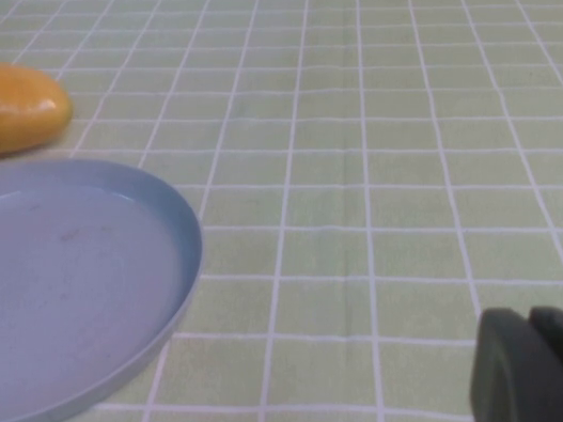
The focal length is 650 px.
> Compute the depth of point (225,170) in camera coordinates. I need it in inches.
Around 17.1 in.
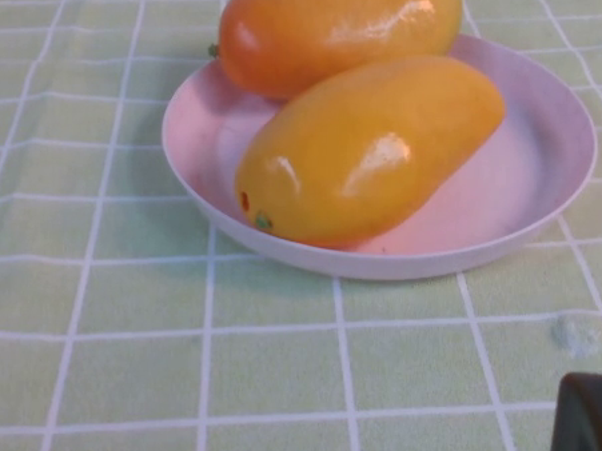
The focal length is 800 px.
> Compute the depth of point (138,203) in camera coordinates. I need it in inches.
Around 13.8 in.
